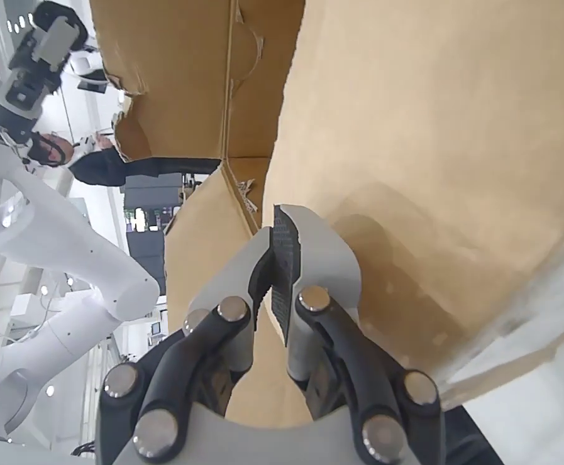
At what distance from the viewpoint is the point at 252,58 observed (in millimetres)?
285

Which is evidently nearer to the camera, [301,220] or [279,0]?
[301,220]

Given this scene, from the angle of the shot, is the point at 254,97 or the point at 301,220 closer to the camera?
the point at 301,220

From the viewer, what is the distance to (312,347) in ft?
0.279

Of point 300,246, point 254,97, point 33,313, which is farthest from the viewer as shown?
point 33,313

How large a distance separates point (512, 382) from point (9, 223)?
0.539 meters

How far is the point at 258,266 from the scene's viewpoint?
10.7 cm

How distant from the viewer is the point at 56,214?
15.62 inches

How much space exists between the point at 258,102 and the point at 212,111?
49mm

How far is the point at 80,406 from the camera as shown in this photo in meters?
5.391

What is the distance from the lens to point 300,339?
8.7 cm

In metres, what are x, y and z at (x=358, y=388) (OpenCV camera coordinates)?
(0.016, 0.034, 0.065)

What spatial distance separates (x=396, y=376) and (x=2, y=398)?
0.643 m

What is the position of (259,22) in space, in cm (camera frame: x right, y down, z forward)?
(-2.1, -19.1, 26.5)

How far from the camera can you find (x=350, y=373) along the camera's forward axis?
0.223 feet

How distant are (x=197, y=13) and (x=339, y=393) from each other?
0.981 ft

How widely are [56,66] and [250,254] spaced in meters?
0.403

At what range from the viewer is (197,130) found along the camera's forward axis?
32.2 cm

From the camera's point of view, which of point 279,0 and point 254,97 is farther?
point 254,97

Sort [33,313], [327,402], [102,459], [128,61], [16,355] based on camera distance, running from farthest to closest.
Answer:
[33,313] → [16,355] → [128,61] → [327,402] → [102,459]

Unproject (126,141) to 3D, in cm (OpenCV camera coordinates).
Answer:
(-15.9, -9.3, 29.8)

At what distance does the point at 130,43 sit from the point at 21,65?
17.0 cm

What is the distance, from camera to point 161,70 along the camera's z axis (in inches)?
10.71
